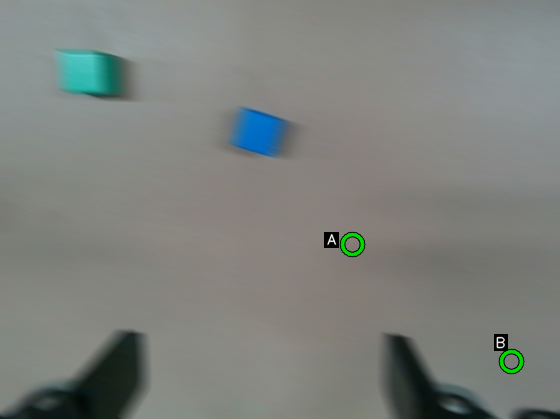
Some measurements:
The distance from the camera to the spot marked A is 60.4 centimeters.
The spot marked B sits 64.7 centimeters from the camera.
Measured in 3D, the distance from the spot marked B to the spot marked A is 32.6 centimeters.
